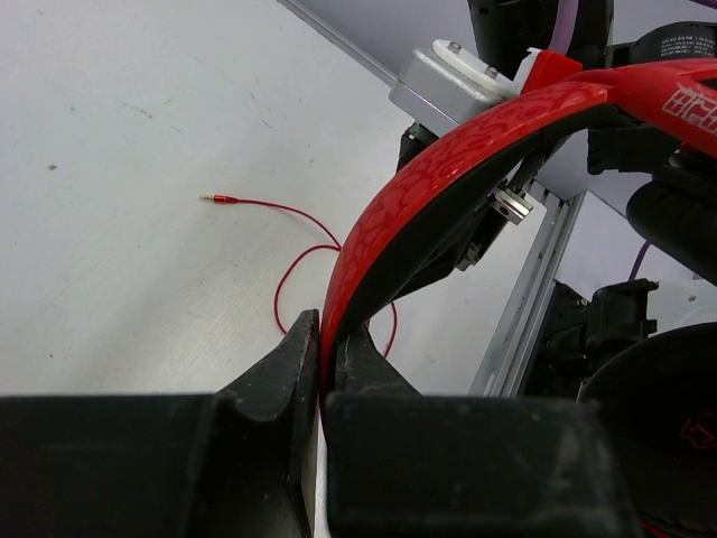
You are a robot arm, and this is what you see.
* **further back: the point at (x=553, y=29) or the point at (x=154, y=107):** The point at (x=154, y=107).
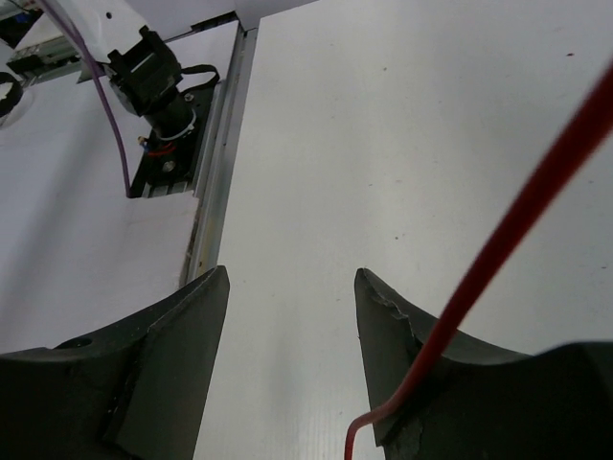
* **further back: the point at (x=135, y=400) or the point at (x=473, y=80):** The point at (x=473, y=80).
